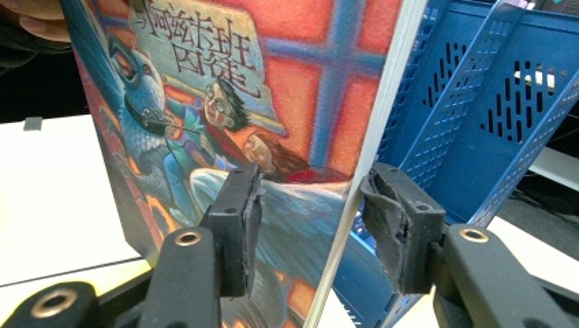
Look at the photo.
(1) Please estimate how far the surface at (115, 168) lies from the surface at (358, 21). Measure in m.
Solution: 0.212
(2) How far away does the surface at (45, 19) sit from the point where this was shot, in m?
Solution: 0.173
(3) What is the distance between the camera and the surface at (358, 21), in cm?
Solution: 6.8
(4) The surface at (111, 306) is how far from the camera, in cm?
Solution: 5.7
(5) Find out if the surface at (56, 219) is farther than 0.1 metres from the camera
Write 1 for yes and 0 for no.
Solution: 1
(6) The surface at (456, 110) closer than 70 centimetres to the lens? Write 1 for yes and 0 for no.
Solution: 1
